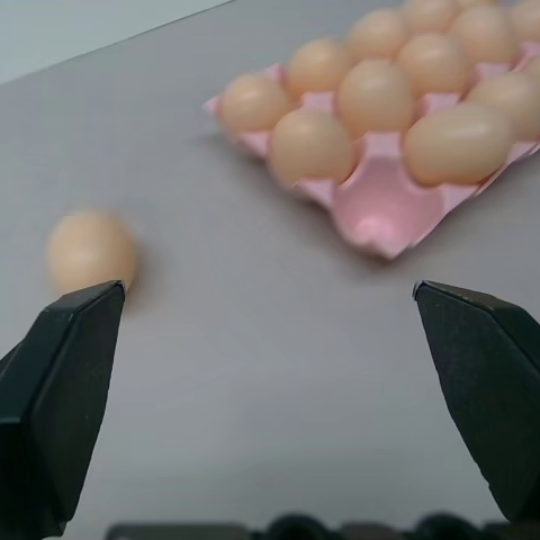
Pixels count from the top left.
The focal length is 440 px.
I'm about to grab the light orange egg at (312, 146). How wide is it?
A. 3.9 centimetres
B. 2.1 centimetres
A. 3.9 centimetres
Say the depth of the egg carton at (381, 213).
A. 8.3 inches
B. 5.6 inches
A. 8.3 inches
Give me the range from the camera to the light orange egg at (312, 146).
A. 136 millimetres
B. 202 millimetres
B. 202 millimetres
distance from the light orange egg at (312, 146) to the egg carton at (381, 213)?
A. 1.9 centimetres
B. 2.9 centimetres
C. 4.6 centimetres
C. 4.6 centimetres
